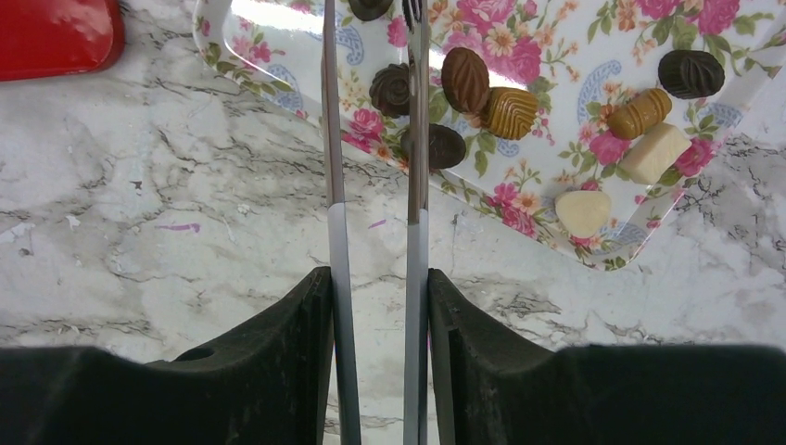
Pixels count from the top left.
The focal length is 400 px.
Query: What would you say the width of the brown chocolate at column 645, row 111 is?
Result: 1.8 centimeters
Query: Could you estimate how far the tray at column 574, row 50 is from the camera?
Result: 22.9 centimeters
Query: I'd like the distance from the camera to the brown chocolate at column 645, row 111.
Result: 23.1 centimeters
